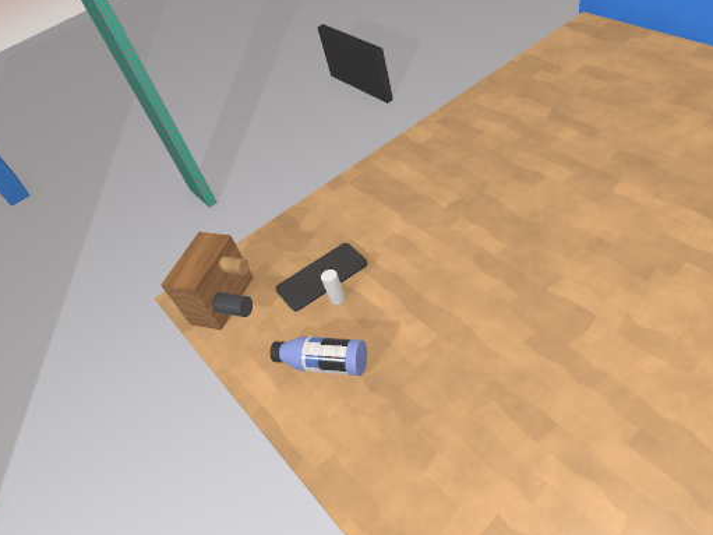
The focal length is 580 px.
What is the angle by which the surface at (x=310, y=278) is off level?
~0°

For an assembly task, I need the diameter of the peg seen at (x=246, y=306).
~3.2 centimeters

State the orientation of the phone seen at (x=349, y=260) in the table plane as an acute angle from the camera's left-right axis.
~34°

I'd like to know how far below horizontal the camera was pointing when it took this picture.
~44°

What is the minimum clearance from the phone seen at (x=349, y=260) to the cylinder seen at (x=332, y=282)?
~1.0 centimeters

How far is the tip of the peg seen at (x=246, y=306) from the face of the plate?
~5.0 centimeters

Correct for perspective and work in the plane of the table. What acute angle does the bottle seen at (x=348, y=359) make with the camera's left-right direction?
~15°

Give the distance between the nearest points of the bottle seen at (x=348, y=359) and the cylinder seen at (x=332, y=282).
~8.6 centimeters

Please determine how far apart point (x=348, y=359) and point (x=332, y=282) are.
~14.2 centimeters

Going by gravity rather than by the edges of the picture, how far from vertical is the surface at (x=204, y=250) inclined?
~90°

